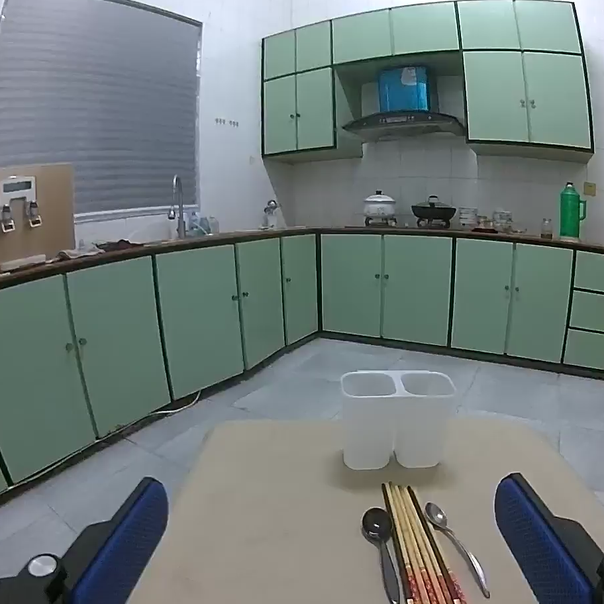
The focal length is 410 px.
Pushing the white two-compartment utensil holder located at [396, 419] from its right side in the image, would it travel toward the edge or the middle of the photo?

The middle.

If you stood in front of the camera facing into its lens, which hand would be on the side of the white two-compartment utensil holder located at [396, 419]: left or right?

Left.

